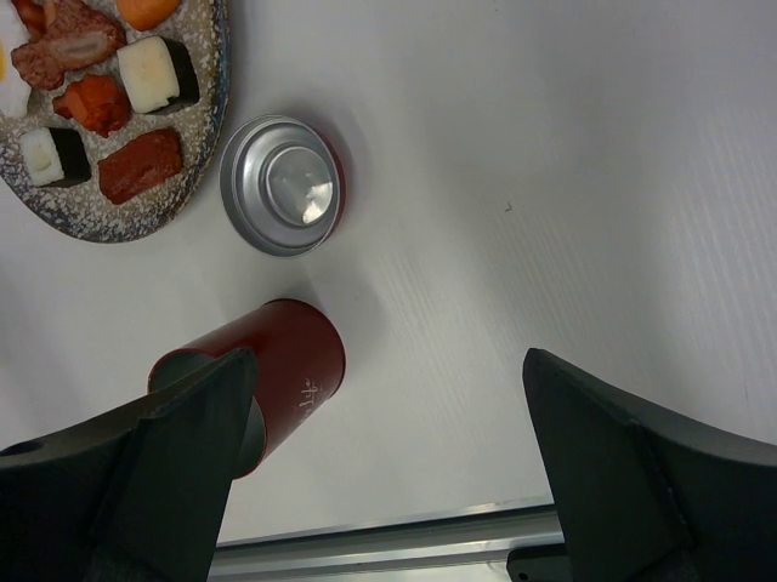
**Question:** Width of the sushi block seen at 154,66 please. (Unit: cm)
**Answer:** Approx. 4.5 centimetres

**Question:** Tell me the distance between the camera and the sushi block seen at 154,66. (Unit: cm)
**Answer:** Approx. 29.8 centimetres

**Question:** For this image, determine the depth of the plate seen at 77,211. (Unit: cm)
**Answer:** Approx. 38.3 centimetres

